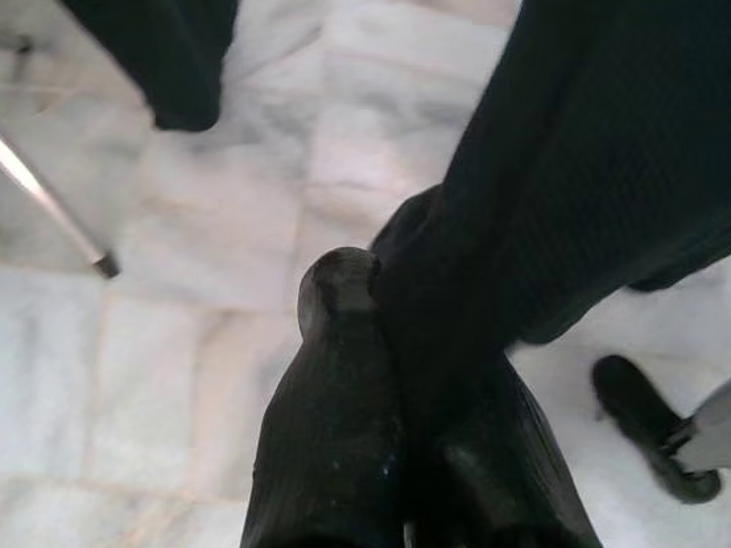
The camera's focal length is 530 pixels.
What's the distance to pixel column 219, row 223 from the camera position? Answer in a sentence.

I'd say 77.8 cm.

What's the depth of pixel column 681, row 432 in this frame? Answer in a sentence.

I'd say 56.2 cm.

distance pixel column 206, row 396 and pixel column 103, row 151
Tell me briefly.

Roughly 42.2 cm in a straight line.

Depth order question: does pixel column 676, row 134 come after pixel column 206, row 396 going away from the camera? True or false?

False.

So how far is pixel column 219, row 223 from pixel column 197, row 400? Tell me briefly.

roughly 25.3 cm

